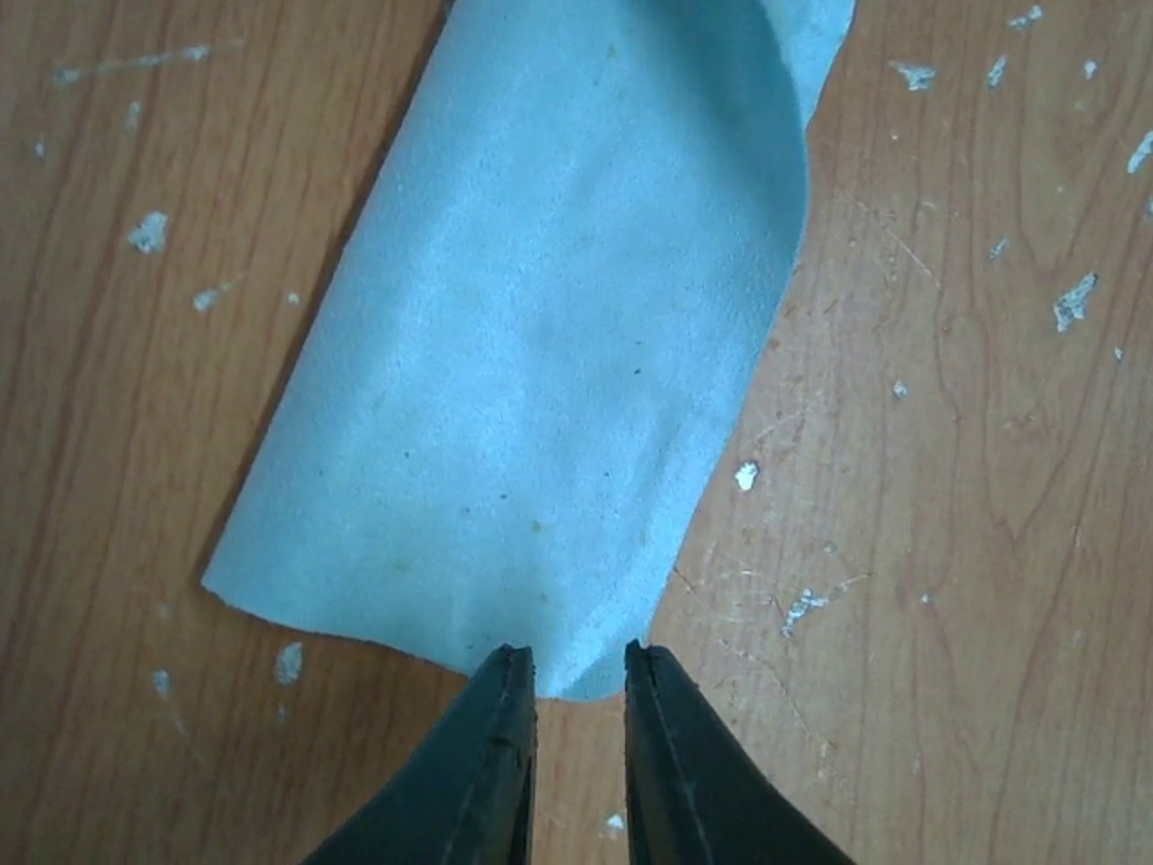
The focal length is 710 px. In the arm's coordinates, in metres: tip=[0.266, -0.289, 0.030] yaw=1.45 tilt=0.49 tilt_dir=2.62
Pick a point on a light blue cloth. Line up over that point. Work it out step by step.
Light blue cloth: at (507, 415)
Spot straight below the gripper: (555, 651)
Offset right in the picture ~ -0.008 m
Offset up in the picture ~ 0.038 m
Picture right, in the arm's axes = (cos(yaw), sin(yaw)) = (cos(1.45), sin(1.45)) = (0.121, 0.993)
Picture up, in the arm's axes = (-sin(yaw), cos(yaw)) = (-0.993, 0.121)
Move = offset right * picture right + offset up * picture up = -0.008 * (0.121, 0.993) + 0.038 * (-0.993, 0.121) = (-0.039, -0.003) m
Goal = tip + move = (0.266, -0.289) + (-0.039, -0.003) = (0.227, -0.292) m
Length of the move = sqrt((-0.039)**2 + (-0.003)**2) = 0.039 m
Lined up before moving (within 0.02 m)? 0.039 >= 0.02, so no
